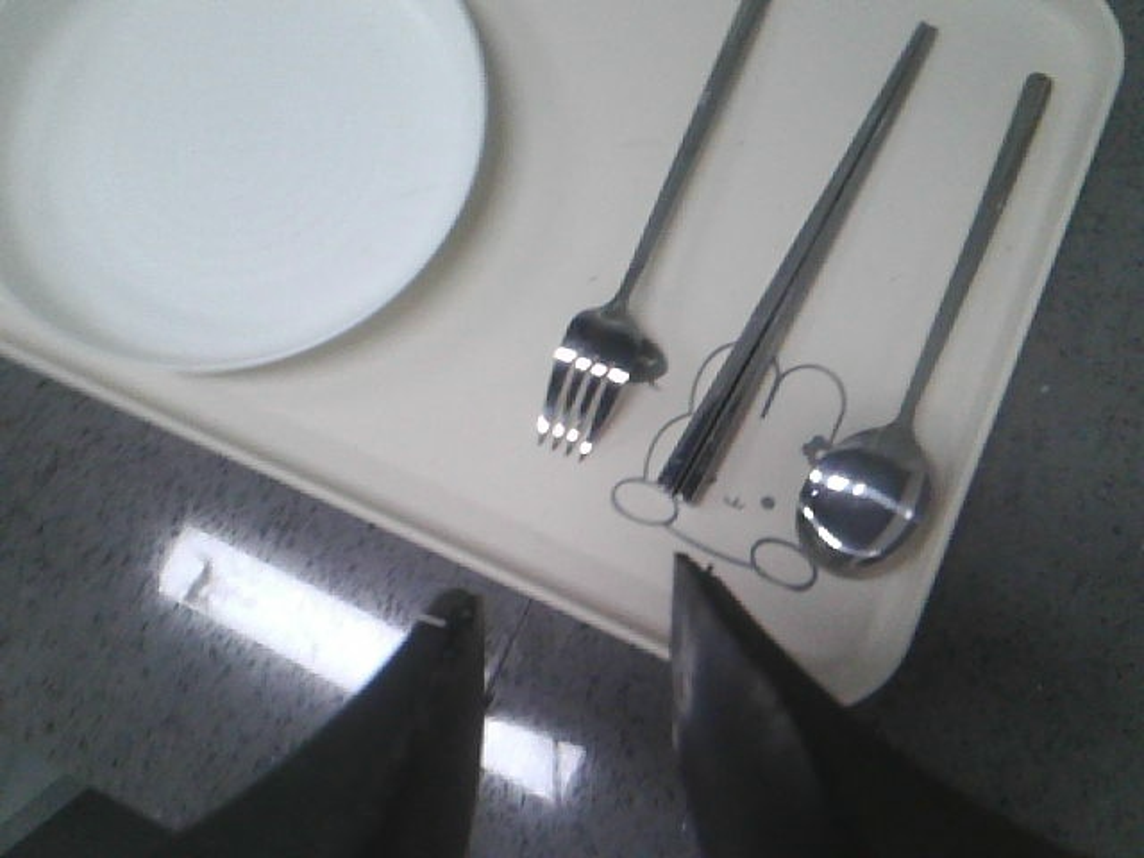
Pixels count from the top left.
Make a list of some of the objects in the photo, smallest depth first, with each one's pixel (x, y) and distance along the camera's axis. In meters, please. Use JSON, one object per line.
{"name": "metal spoon", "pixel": [869, 492], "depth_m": 0.267}
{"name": "metal chopstick", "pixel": [690, 467], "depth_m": 0.279}
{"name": "metal fork", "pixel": [603, 351], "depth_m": 0.288}
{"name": "white plate", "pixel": [197, 185], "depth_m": 0.312}

